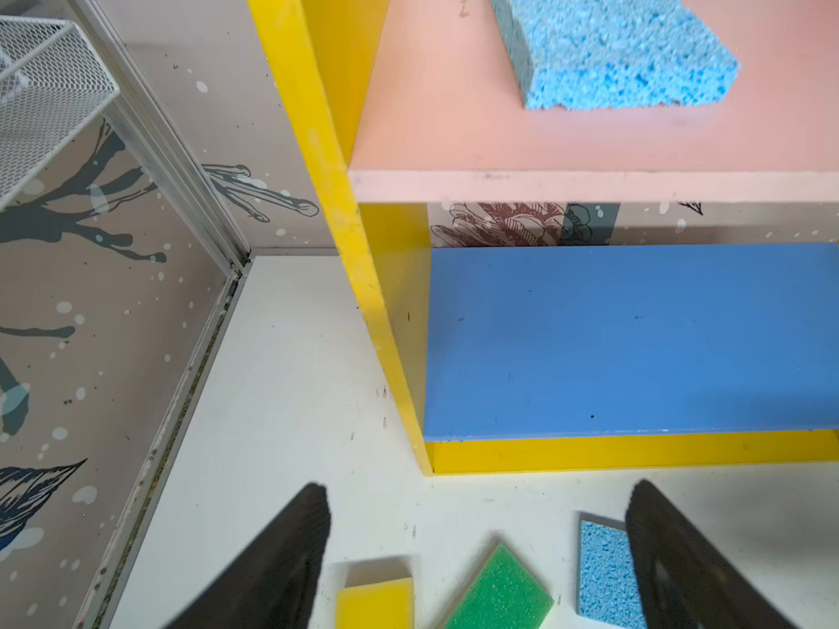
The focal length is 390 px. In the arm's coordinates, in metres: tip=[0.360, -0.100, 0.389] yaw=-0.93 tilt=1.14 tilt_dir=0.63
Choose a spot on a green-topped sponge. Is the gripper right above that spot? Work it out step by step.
Green-topped sponge: pixel (505, 601)
Where the gripper would land: (462, 580)
Error right in the picture ≈ 0.041 m
Error up in the picture ≈ -0.017 m
Picture right, in the arm's axes = (cos(yaw), sin(yaw)) = (cos(-0.93), sin(-0.93)) = (0.598, -0.802)
Picture up, in the arm's axes = (-sin(yaw), cos(yaw)) = (0.802, 0.598)
Move = error right * picture right + error up * picture up = 0.041 * (0.598, -0.802) + (-0.017) * (0.802, 0.598) = (0.011, -0.043) m
Goal = tip + move = (0.360, -0.100) + (0.011, -0.043) = (0.371, -0.143) m
Length of the move = sqrt(0.011^2 + (-0.043)^2) = 0.044 m
Lined up (within 0.02 m)? 0.044 >= 0.02, so no
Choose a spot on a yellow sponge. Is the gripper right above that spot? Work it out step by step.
Yellow sponge: pixel (376, 606)
Where the gripper would land: (462, 580)
Error right in the picture ≈ -0.079 m
Error up in the picture ≈ -0.019 m
Picture right, in the arm's axes = (cos(yaw), sin(yaw)) = (cos(-0.93), sin(-0.93)) = (0.598, -0.802)
Picture up, in the arm's axes = (-sin(yaw), cos(yaw)) = (0.802, 0.598)
Move = error right * picture right + error up * picture up = -0.079 * (0.598, -0.802) + (-0.019) * (0.802, 0.598) = (-0.062, 0.052) m
Goal = tip + move = (0.360, -0.100) + (-0.062, 0.052) = (0.298, -0.048) m
Length of the move = sqrt((-0.062)^2 + 0.052^2) = 0.081 m
Lined up (within 0.02 m)? 0.081 >= 0.02, so no
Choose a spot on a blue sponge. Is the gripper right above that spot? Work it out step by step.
Blue sponge: pixel (604, 40)
Where the gripper would land: (462, 580)
Error right in the picture ≈ 0.047 m
Error up in the picture ≈ 0.131 m
Picture right, in the arm's axes = (cos(yaw), sin(yaw)) = (cos(-0.93), sin(-0.93)) = (0.598, -0.802)
Picture up, in the arm's axes = (-sin(yaw), cos(yaw)) = (0.802, 0.598)
Move = error right * picture right + error up * picture up = 0.047 * (0.598, -0.802) + 0.131 * (0.802, 0.598) = (0.133, 0.041) m
Goal = tip + move = (0.360, -0.100) + (0.133, 0.041) = (0.493, -0.059) m
Length of the move = sqrt(0.133^2 + 0.041^2) = 0.139 m
Lined up (within 0.02 m)? 0.139 >= 0.02, so no
